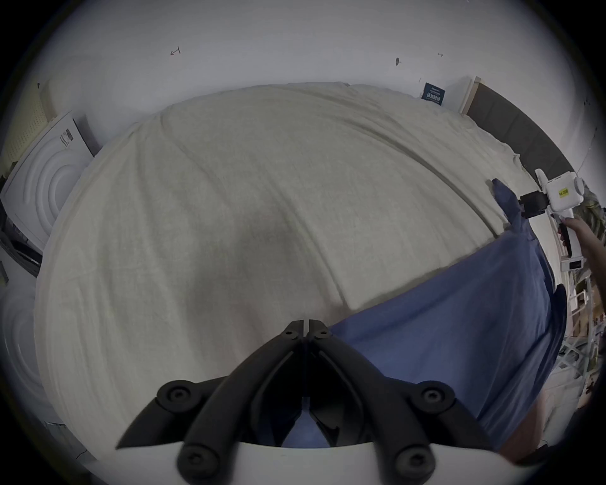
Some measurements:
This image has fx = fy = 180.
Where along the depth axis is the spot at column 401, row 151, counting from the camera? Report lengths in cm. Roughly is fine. 25 cm.
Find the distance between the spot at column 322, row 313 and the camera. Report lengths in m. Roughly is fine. 0.13 m.
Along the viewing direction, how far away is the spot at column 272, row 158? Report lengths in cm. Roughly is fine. 22 cm.
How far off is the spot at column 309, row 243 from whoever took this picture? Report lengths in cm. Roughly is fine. 16 cm.
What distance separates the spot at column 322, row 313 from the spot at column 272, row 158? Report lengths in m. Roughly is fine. 0.20 m.
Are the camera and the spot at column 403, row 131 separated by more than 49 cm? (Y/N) N.
